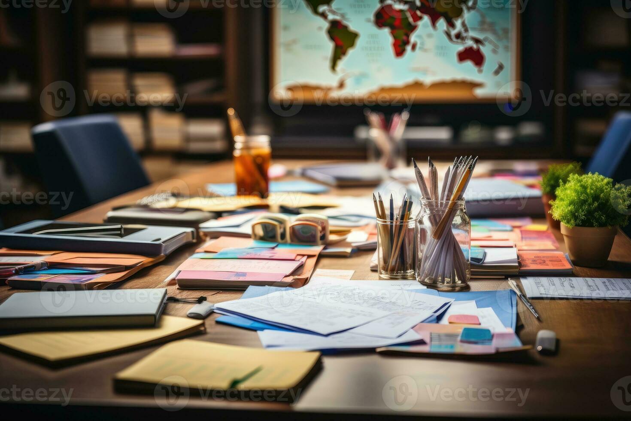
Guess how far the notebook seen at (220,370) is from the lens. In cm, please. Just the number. 103.7
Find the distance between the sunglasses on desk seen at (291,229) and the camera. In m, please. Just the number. 1.543
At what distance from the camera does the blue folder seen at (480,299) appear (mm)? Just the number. 1244
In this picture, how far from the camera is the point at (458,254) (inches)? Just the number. 51.4
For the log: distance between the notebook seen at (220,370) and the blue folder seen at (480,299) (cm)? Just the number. 39.3
